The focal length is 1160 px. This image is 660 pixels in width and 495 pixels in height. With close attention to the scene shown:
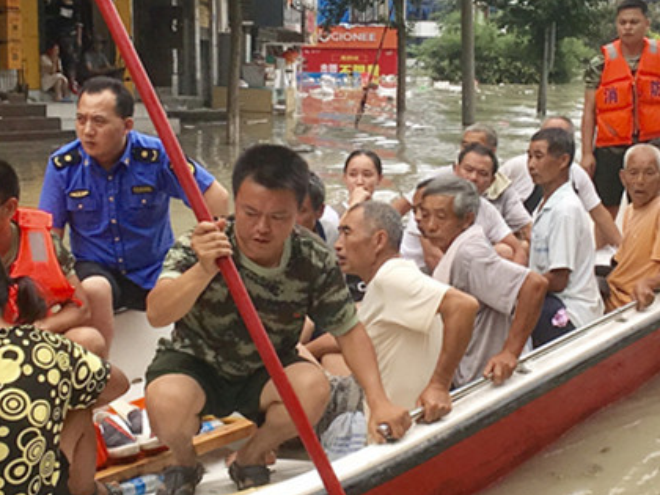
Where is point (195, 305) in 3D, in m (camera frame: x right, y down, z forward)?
(-0.40, 0.17, 3.48)

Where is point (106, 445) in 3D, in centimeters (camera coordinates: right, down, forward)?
(-78, 69, 404)

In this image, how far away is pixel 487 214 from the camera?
4880mm

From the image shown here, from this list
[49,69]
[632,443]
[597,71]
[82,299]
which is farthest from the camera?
[49,69]

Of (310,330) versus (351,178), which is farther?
(351,178)

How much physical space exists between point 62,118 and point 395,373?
14115 mm

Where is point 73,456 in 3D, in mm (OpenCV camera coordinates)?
(-712, 580, 3210)

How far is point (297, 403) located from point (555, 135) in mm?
2512

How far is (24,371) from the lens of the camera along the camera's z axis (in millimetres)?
2766

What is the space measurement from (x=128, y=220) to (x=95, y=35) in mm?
15987

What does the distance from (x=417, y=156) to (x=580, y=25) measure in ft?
24.3

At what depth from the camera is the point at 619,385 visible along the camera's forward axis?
4990 millimetres

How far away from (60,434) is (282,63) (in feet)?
67.8

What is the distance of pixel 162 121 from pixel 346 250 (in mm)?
1281

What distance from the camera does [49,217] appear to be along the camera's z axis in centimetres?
393

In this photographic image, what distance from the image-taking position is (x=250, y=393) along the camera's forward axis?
11.7ft

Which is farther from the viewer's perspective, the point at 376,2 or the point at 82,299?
the point at 376,2

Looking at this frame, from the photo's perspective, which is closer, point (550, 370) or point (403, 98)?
point (550, 370)

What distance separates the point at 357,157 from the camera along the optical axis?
5.48 meters

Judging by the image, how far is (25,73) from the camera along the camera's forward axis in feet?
59.7

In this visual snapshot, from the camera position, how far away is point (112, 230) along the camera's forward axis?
4.51m

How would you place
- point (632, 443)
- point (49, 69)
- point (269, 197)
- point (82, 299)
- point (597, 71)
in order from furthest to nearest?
point (49, 69), point (597, 71), point (632, 443), point (82, 299), point (269, 197)

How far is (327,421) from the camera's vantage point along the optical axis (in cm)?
407
